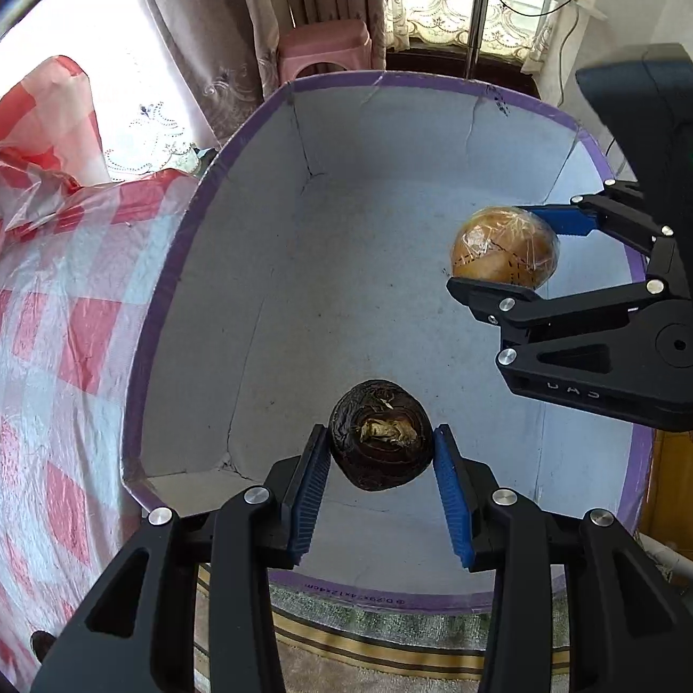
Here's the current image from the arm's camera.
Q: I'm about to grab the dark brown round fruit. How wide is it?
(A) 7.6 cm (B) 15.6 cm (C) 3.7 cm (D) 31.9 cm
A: (C) 3.7 cm
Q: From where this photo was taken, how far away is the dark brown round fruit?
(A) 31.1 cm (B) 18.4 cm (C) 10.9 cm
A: (C) 10.9 cm
